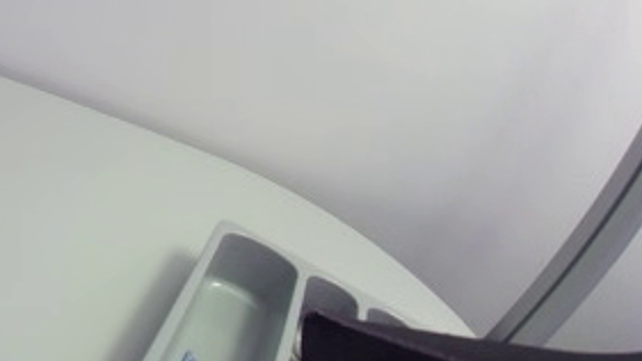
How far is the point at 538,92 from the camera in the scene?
0.760m

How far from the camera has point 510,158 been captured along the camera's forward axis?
0.806 m

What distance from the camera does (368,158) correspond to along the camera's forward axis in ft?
2.512

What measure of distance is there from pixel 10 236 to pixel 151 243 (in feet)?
0.452

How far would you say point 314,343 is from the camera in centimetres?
9.9

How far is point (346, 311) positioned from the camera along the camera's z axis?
46.6 cm

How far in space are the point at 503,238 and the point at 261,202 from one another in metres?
0.472

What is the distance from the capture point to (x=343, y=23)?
664mm

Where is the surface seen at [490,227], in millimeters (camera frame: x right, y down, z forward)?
(297, 76, 864)

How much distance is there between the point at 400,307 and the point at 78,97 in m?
0.501

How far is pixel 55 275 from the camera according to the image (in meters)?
0.371

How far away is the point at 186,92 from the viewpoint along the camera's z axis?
2.190 feet

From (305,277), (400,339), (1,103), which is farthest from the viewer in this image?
(1,103)

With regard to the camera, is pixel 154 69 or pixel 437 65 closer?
pixel 154 69

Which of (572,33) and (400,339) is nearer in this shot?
(400,339)

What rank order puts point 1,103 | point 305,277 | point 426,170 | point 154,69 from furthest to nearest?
point 426,170 → point 154,69 → point 1,103 → point 305,277

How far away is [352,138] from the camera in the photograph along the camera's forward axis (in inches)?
29.32

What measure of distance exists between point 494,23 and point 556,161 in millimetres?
265

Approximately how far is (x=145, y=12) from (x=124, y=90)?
0.365 ft

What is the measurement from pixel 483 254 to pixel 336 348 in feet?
2.812

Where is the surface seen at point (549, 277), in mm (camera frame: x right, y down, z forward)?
(314, 121, 642)

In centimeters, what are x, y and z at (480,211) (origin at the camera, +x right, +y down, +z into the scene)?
(27.2, 4.8, 84.5)
